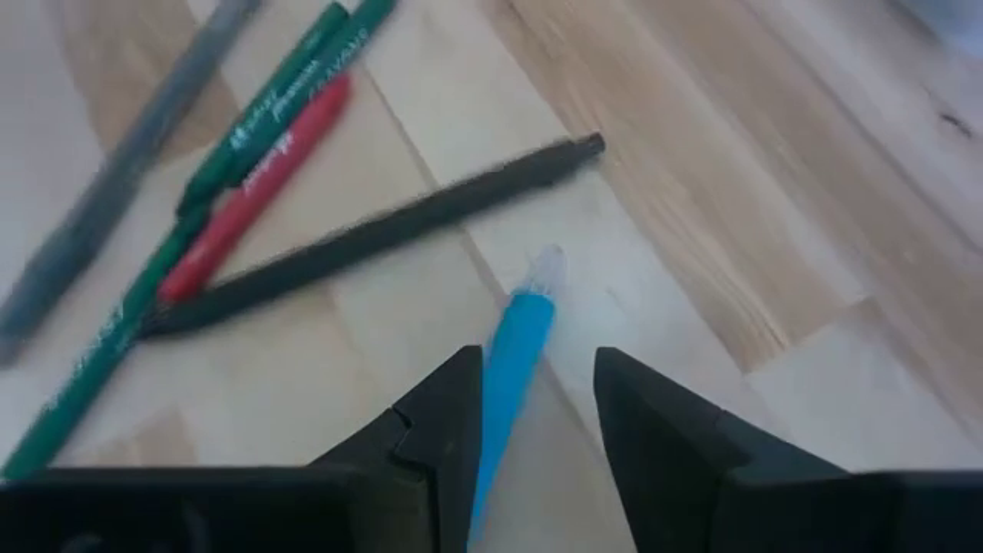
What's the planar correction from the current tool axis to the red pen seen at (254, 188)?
In the tool frame, pointing the fingers straight at the red pen seen at (254, 188) calls for a shift of 8.4 cm to the left and 2.9 cm up.
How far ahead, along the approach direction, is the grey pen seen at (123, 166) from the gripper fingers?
The grey pen seen at (123, 166): 6.5 cm.
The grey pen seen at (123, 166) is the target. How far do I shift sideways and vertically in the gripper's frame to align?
The sideways and vertical offset from the gripper's axis to the grey pen seen at (123, 166) is 13.0 cm to the left and 3.4 cm up.
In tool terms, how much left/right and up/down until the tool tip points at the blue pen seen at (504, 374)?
The offset is 0.8 cm to the left and 1.1 cm down.
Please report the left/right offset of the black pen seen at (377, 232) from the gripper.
Estimate: 4.4 cm to the left.
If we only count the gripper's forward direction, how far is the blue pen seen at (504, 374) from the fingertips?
Close to 1.4 cm.
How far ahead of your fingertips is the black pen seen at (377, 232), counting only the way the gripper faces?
The black pen seen at (377, 232) is 4.4 cm ahead.
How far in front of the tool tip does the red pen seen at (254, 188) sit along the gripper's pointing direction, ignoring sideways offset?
5.5 cm more.
